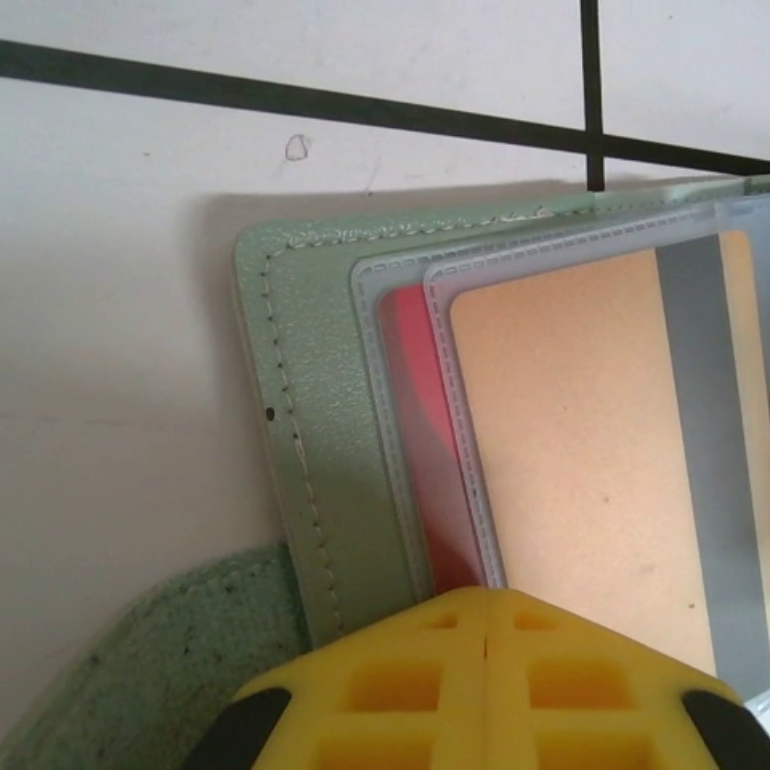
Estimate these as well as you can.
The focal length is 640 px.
**Quick one: fingertip distance to the pale orange credit card at (592, 449)?
1: 5.3 centimeters
2: 3.0 centimeters
3: 1.7 centimeters**
2

**How far must the jaws travel forward to reach the level of the red card at (424, 433)?**
0.6 centimeters

**In this camera frame, is the red card at (424, 433) above or below where the gripper is pointing, i.e. should it move up or down?
1: up
2: down**
1

**What's the left-right separation from the fingertips to the red card at (424, 433)?**
Left by 0.9 centimeters

